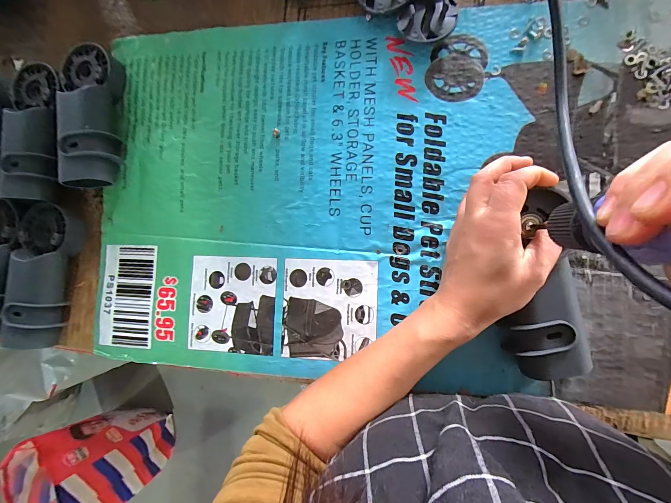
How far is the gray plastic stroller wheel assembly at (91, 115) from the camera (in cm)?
33.7
